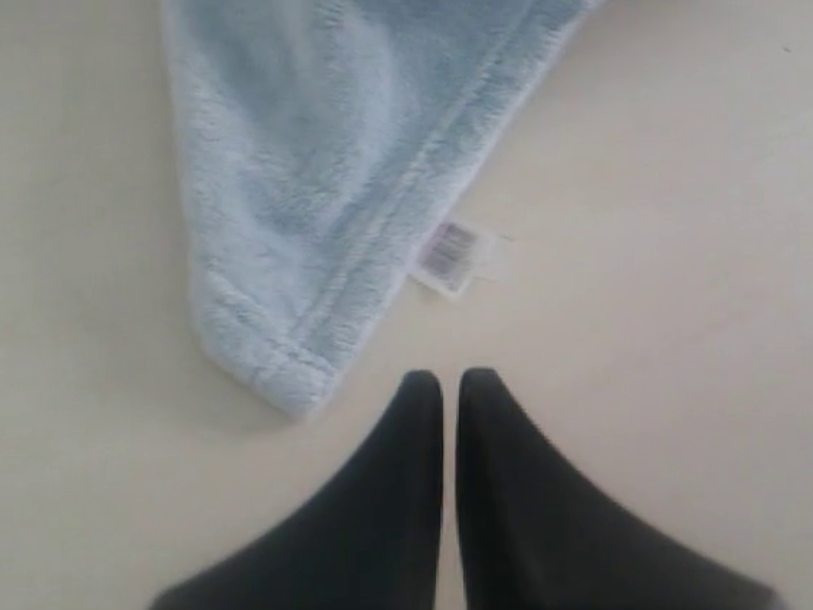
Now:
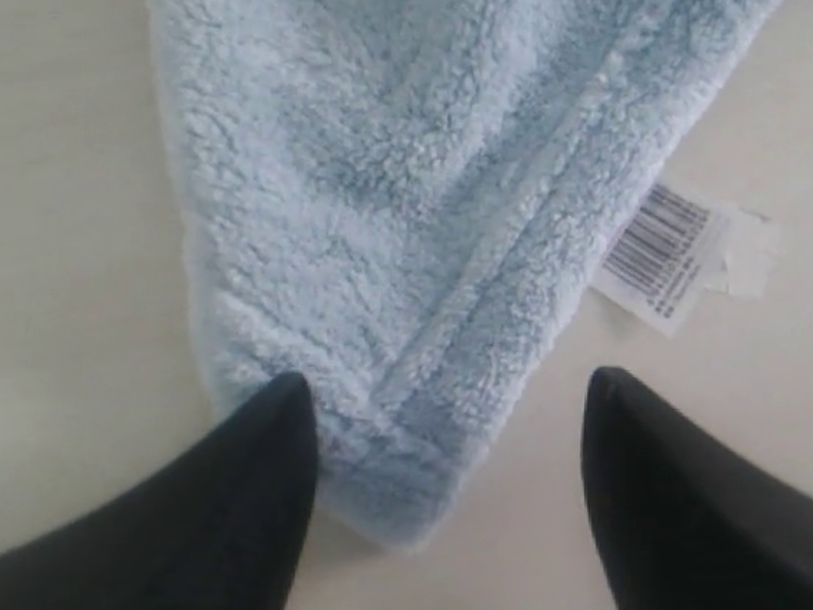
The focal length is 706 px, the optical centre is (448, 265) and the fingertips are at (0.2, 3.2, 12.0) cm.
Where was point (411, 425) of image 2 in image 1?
[310, 348]
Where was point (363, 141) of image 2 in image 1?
[285, 197]
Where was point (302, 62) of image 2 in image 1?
[255, 158]
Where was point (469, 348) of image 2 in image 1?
[344, 306]
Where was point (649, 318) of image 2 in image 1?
[444, 292]
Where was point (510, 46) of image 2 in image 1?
[364, 149]
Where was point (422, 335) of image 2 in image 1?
[317, 301]
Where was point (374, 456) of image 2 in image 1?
[291, 363]
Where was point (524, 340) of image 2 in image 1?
[372, 300]
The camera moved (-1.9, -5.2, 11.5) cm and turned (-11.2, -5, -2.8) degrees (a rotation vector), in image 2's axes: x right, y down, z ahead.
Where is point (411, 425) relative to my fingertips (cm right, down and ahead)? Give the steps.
Match in image 1: (310, 348)
Lens distortion: small
Corrected for the turn = (310, 348) rotated by (11.2, 5, 2.8) degrees = (373, 204)
Disparity in y = 204 − 425 = -221 px
Pixels from centre = 204 − 265 = -61 px
Depth = (focal length × move down − pixels from centre × move ahead) / disparity = (706 × (-5.2) − (-61) × 11.5) / (-221) = (-3671.2 − (-701.5)) / (-221) = -2969.7 / (-221) = 13.4 cm
Right of the camera = (x − centre x) × depth / focal length = (411 − 448) × 13.4 / 706 = -0.7 cm
Down from the camera = (y − centre y) × depth / focal length = (425 − 265) × 13.4 / 706 = 3.0 cm
From the fingertips = (right, down, depth) − fingertips = (-0.7, 3.0, 13.4) − (0.2, 3.2, 12.0) = (-0.9, -0.2, 1.4) cm
If I closed now, would that point be between the fingertips? maybe
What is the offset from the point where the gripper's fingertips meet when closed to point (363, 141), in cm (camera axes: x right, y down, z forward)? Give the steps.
Match in image 1: (285, 197)
Lens distortion: small
Corrected for the turn = (285, 197) rotated by (11.2, 5, 2.8) degrees = (351, 49)
Disparity in y = 49 − 141 = -92 px
Pixels from centre = 49 − 265 = -216 px
Depth = (focal length × move down − pixels from centre × move ahead) / disparity = (706 × (-5.2) − (-216) × 11.5) / (-92) = (-3671.2 − (-2484)) / (-92) = -1187.2 / (-92) = 12.9 cm
Right of the camera = (x − centre x) × depth / focal length = (363 − 448) × 12.9 / 706 = -1.6 cm
Down from the camera = (y − centre y) × depth / focal length = (141 − 265) × 12.9 / 706 = -2.3 cm
From the fingertips = (right, down, depth) − fingertips = (-1.6, -2.3, 12.9) − (0.2, 3.2, 12.0) = (-1.8, -5.5, 0.9) cm
If I closed now, would that point be between the fingertips? no
